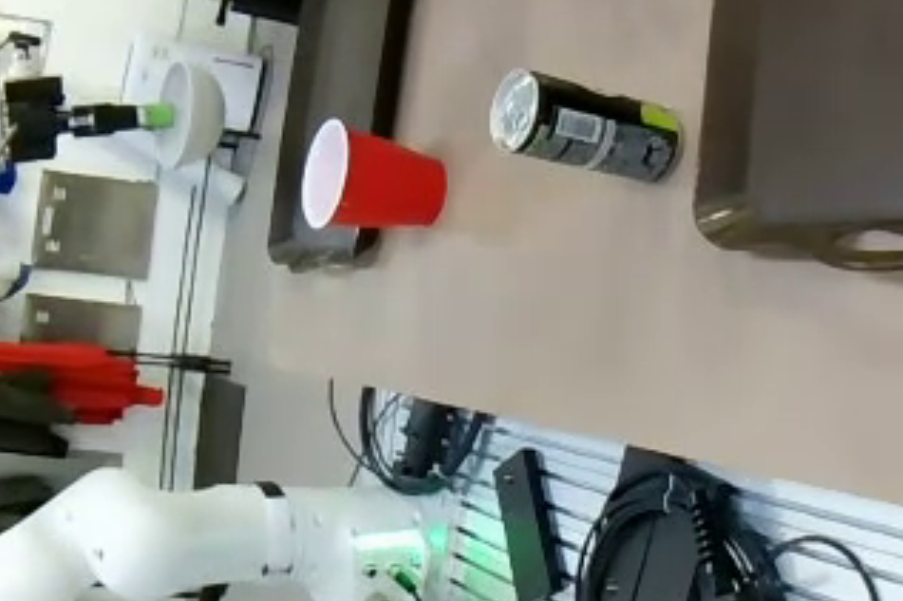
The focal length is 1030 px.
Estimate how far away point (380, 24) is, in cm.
107.4
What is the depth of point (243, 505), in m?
1.12
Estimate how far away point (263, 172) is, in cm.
420.3
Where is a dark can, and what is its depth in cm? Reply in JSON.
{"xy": [545, 118], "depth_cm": 58.8}
